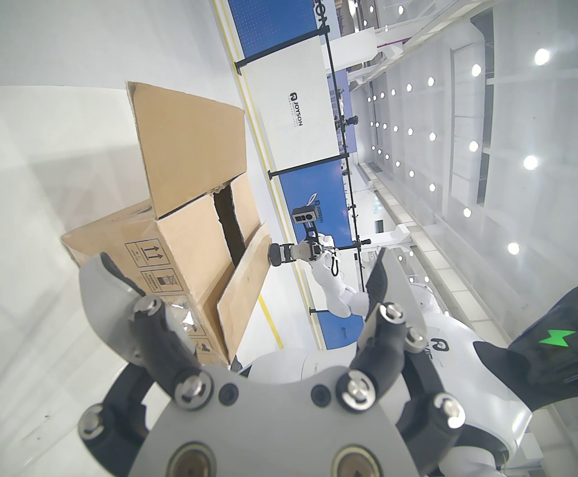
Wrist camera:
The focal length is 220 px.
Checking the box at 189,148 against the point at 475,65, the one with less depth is the box at 189,148.
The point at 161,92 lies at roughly 19.7 cm from the camera.
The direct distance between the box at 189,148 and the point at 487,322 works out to 633.8 cm.
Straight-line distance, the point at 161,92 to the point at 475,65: 638.4 cm.
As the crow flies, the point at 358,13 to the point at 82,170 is 702.3 cm.
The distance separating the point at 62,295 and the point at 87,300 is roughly 26.1 cm.
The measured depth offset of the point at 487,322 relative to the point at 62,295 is 401.0 cm.
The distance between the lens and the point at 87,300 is 8.0 cm.
